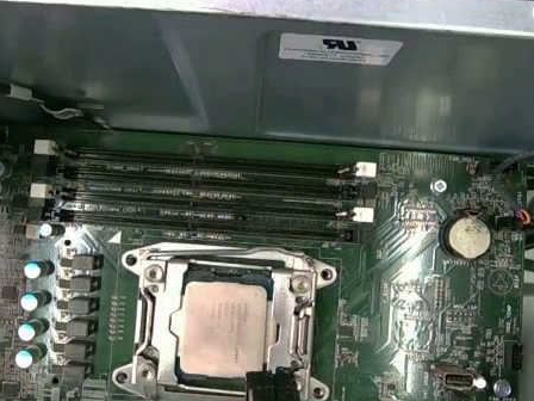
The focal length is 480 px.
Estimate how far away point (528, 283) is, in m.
0.243
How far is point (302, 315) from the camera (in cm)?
22.0
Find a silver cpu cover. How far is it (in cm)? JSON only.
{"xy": [221, 327], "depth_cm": 21.8}
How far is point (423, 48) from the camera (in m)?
0.117
